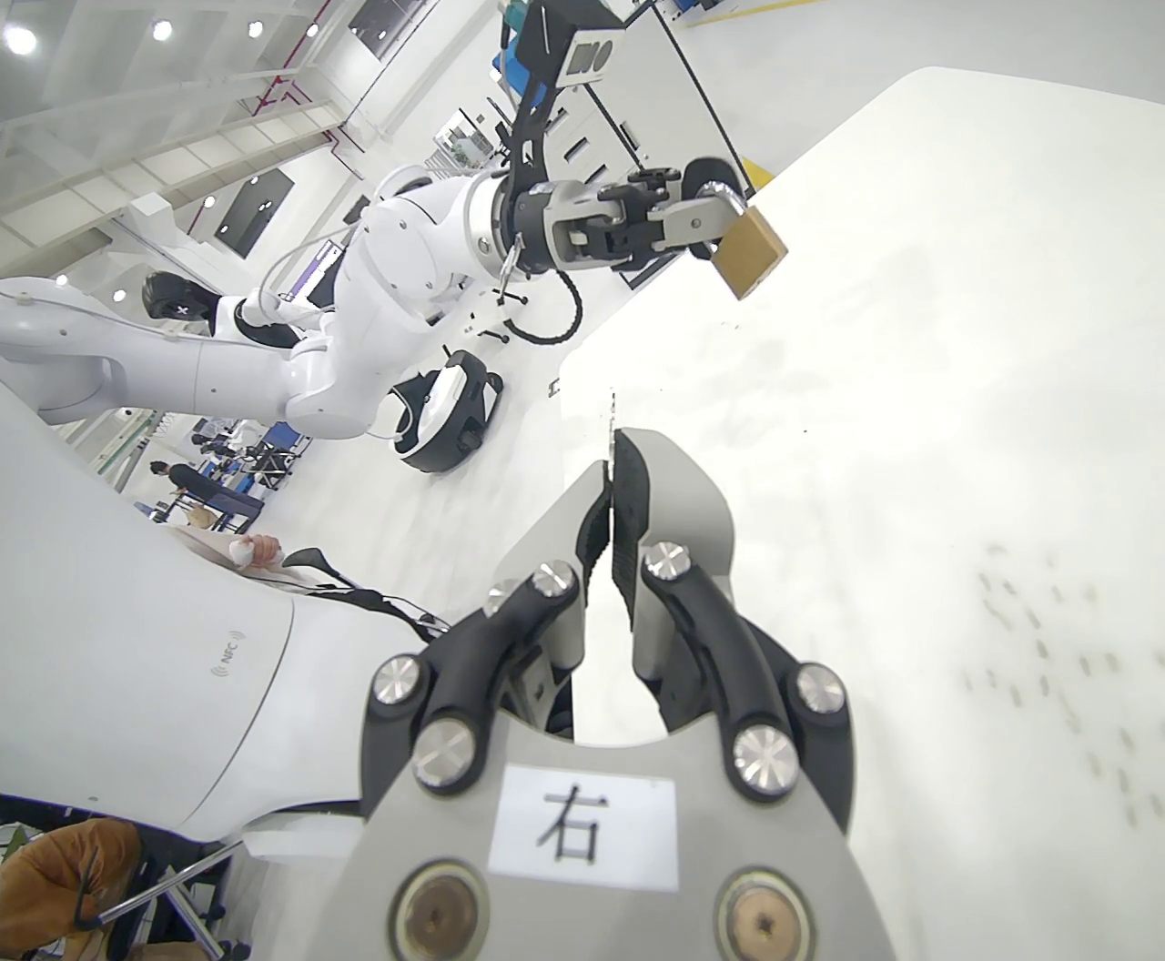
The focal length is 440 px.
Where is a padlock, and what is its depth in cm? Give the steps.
Position in the image: (750, 248)
Endpoints: (722, 277), (772, 227)
Size in pixels = √((772 - 722)² + (277 - 227)²) = 71 px
Physical size ≈ 3.8 cm
Distance from the camera = focal length · physical size / size in pixels = 440 · 3.8 / 71 = 23.5 cm
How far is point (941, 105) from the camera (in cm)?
40.9
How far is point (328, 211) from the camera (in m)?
4.873
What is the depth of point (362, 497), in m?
2.763
